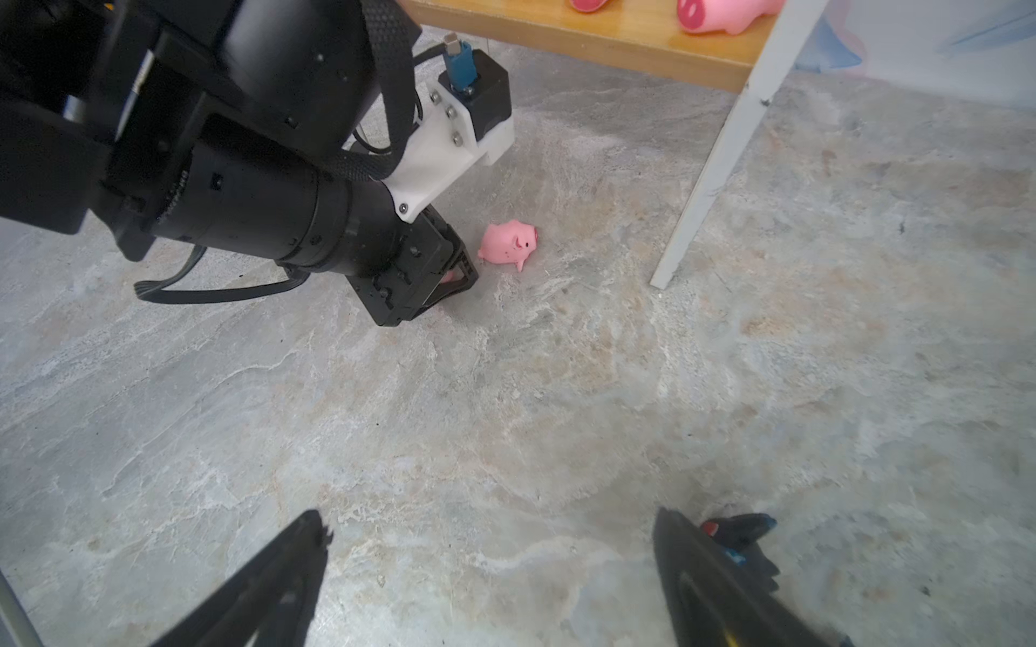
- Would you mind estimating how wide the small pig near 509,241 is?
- About 4.2 centimetres.
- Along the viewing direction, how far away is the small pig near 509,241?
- 29.2 centimetres or so.
